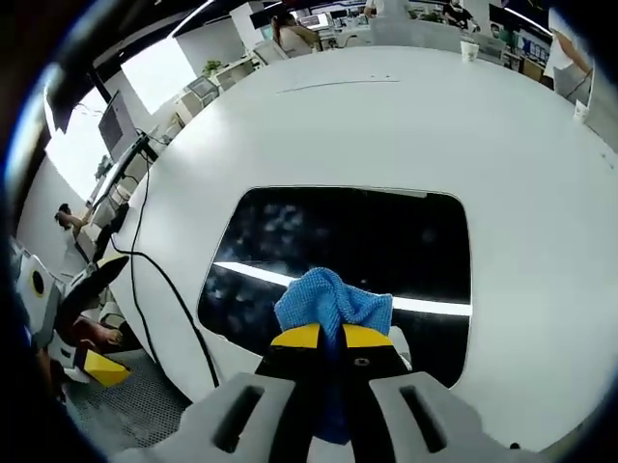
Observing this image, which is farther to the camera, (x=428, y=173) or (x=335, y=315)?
(x=428, y=173)

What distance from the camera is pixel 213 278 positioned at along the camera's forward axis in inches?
6.84

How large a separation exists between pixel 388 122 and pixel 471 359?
0.28 metres

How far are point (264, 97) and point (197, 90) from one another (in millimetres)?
2796

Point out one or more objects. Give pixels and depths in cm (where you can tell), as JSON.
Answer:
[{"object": "white table", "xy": [387, 117], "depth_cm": 24.2}, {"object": "mirror", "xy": [387, 242]}, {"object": "bunched blue cleaning cloth", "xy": [334, 301], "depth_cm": 11.2}]

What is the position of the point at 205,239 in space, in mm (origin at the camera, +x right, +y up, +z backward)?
(-136, -6, -210)

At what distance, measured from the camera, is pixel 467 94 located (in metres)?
0.25

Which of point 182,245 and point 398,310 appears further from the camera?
point 182,245

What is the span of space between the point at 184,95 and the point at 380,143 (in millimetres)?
4296

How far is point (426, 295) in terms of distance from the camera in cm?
12.1

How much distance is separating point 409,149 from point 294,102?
0.28m

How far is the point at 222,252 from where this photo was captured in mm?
187

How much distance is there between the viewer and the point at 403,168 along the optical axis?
187 mm

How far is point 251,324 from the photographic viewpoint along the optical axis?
0.14 metres

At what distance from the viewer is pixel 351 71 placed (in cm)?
39.5

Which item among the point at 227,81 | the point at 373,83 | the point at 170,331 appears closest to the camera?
the point at 170,331

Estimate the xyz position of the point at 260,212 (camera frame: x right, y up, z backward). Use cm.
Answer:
(-6.2, 2.2, -19.8)

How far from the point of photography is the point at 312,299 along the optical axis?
113mm
